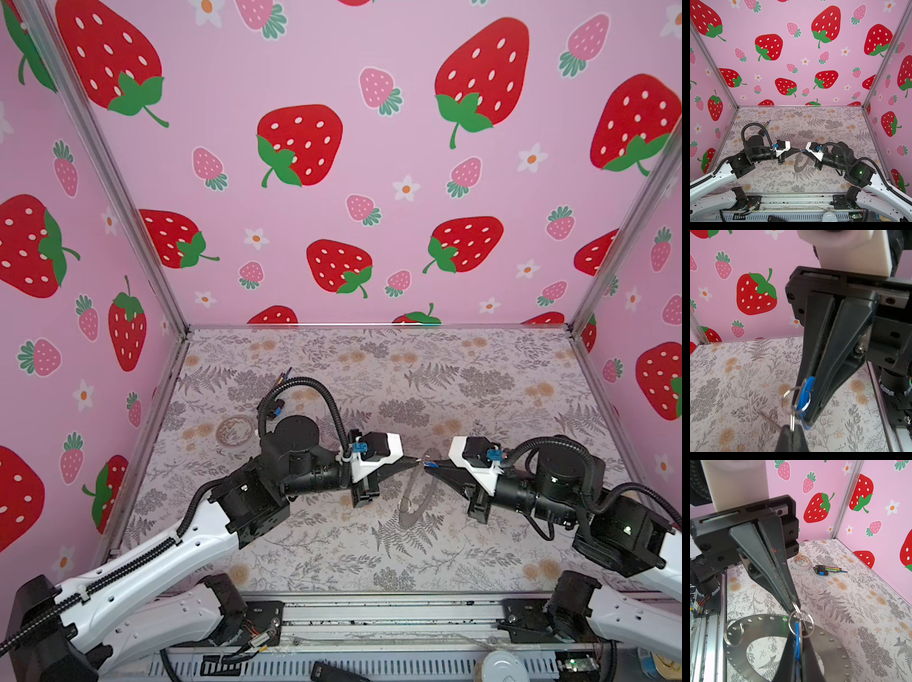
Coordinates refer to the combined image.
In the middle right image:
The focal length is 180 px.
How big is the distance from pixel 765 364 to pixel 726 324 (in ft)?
1.03

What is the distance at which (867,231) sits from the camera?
7.3cm

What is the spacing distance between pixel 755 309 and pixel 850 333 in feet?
2.18

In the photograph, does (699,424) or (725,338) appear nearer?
(699,424)

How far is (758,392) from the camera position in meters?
0.53

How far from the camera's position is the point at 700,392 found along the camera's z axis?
570 millimetres

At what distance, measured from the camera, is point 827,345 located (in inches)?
4.57

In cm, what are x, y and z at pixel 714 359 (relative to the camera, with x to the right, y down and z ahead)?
(-35.0, 6.8, 69.5)

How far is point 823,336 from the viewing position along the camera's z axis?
12.1 centimetres

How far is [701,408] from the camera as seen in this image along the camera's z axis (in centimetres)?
52.0

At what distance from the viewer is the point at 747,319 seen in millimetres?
762

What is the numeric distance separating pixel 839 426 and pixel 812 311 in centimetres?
36.1

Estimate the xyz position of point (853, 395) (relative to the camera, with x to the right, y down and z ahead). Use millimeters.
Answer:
(133, 131, 469)

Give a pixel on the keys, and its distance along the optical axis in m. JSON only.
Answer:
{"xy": [805, 394], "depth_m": 0.108}

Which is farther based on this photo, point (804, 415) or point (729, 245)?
point (729, 245)

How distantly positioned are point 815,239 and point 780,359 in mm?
555

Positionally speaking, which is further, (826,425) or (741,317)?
(741,317)

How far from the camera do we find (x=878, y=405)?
1.444 ft
